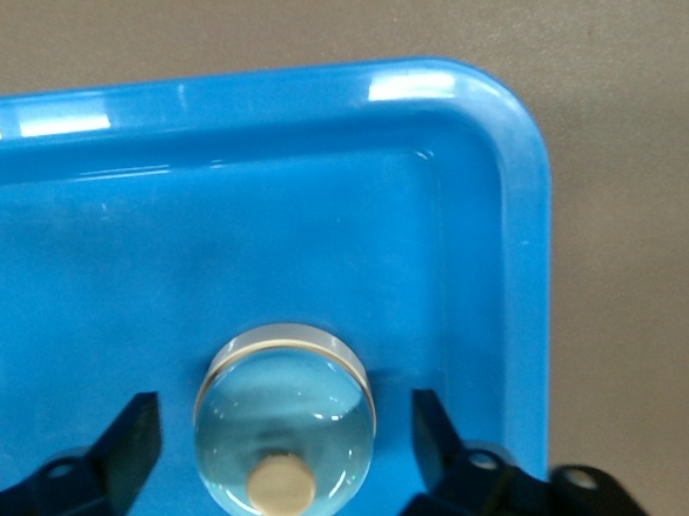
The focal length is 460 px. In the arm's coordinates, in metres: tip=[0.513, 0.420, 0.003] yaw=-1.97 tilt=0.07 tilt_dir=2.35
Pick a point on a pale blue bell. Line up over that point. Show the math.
Pale blue bell: at (286, 422)
Spot straight below the gripper: (285, 401)
Gap right in the image ≈ 0.003 m
Gap up in the image ≈ 0.011 m, after correcting for the viewing angle (in raw pixels, the point is below the landing spot)
Image right, in the arm's axes = (cos(yaw), sin(yaw)) = (cos(-1.97), sin(-1.97)) = (-0.389, -0.921)
Image up, in the arm's axes = (-sin(yaw), cos(yaw)) = (0.921, -0.389)
Move = gap right · image right + gap up · image up = 0.003 · (-0.389, -0.921) + 0.011 · (0.921, -0.389) = (0.009, -0.007) m
Target = tip + move = (0.513, 0.420) + (0.009, -0.007) = (0.522, 0.413) m
Length of the move = √(0.009² + (-0.007)²) = 0.011 m
Lined up before the move (within 0.02 m)? 0.011 < 0.02, so yes
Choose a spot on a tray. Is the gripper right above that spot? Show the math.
Tray: at (291, 198)
Spot straight below the gripper: (285, 401)
Gap right in the image ≈ 0.003 m
Gap up in the image ≈ 0.073 m
Image right, in the arm's axes = (cos(yaw), sin(yaw)) = (cos(-1.97), sin(-1.97)) = (-0.389, -0.921)
Image up, in the arm's axes = (-sin(yaw), cos(yaw)) = (0.921, -0.389)
Move = gap right · image right + gap up · image up = 0.003 · (-0.389, -0.921) + 0.073 · (0.921, -0.389) = (0.066, -0.031) m
Target = tip + move = (0.513, 0.420) + (0.066, -0.031) = (0.579, 0.389) m
Length of the move = √(0.066² + (-0.031)²) = 0.073 m
Lined up (within 0.02 m)? 0.073 ≥ 0.02, so no
